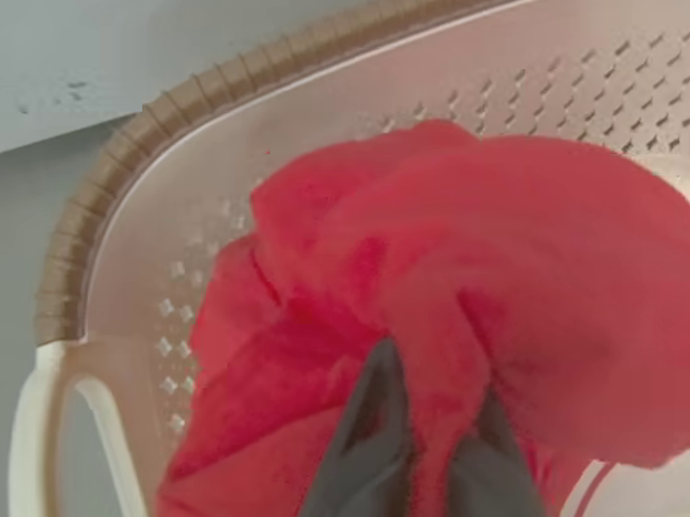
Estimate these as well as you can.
* **camera depth of the point at (149, 331):** 214 millimeters
* **camera depth of the point at (32, 112):** 305 millimeters
* **camera depth of the point at (485, 68):** 215 millimeters
* **camera depth of the point at (100, 229):** 195 millimeters
* **camera depth of the point at (410, 49):** 202 millimeters
* **camera depth of the point at (133, 281):** 207 millimeters
* **the point at (104, 233) observed depth:** 196 millimeters
